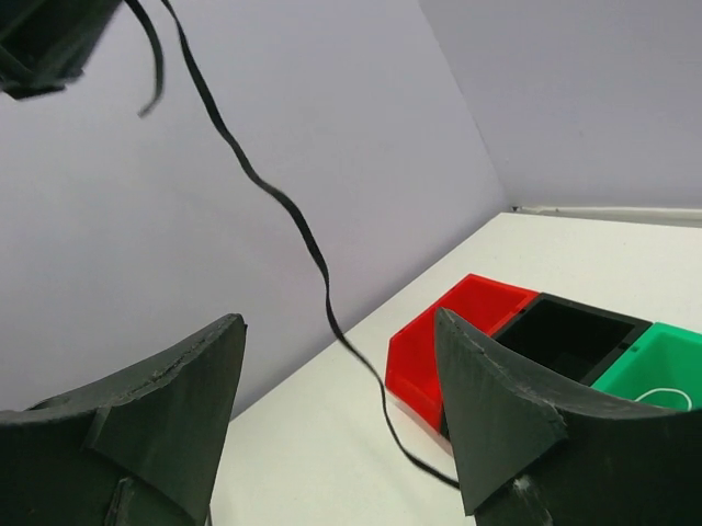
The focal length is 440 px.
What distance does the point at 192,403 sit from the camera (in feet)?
0.330

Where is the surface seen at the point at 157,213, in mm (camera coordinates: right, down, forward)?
(-293, -79, 646)

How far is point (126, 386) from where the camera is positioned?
0.275 ft

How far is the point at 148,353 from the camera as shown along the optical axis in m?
0.677

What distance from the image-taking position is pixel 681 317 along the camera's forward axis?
1.439 ft

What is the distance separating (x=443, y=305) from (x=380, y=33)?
48.6cm

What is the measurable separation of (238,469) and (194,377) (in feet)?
1.870

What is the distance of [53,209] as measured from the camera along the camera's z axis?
0.591 m

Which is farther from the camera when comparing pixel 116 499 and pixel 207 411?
pixel 207 411

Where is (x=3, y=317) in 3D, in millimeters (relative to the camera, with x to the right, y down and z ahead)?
(-484, 71, 594)

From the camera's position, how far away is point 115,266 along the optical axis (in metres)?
0.637

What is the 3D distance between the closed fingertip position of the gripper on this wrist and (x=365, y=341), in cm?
57.8

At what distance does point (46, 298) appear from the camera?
60.9 cm

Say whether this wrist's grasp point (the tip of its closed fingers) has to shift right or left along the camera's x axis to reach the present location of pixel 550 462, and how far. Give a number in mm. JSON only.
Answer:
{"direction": "right", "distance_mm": 34}

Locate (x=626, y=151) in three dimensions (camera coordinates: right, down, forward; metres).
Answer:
(0.391, -0.163, 0.612)

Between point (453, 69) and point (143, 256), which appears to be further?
point (453, 69)

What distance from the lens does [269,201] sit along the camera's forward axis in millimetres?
707

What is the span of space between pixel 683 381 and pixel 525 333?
0.452 feet

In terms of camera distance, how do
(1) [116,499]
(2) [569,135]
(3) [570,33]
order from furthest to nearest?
(2) [569,135], (3) [570,33], (1) [116,499]

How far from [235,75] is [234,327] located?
2.047ft

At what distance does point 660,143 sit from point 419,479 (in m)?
0.523

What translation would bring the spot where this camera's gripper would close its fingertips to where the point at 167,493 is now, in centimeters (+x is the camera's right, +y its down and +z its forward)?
(-3.3, 2.7, -6.2)

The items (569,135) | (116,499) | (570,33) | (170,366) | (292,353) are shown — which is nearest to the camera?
(116,499)

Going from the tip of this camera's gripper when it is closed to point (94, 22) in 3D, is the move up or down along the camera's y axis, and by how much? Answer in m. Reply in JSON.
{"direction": "up", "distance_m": 0.162}

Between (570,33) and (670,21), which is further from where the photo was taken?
(570,33)

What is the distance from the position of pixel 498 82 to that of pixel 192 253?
57.8 cm

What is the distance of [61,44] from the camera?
250 mm
